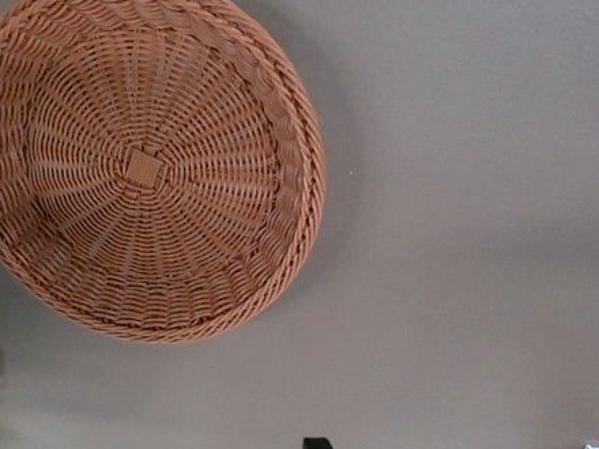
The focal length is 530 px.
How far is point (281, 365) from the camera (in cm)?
52.4
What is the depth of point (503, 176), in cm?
41.0
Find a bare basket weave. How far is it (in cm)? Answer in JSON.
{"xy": [140, 148], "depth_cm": 43.0}
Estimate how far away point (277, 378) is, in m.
0.532
